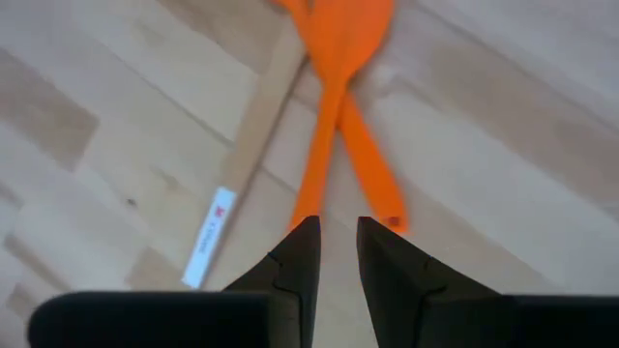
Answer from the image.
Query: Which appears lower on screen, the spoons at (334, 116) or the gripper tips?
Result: the gripper tips
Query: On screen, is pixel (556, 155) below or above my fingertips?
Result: above
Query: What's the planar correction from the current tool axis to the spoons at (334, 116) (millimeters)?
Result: right 2 millimeters / up 26 millimeters
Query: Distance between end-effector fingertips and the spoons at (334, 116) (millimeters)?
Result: 82 millimeters
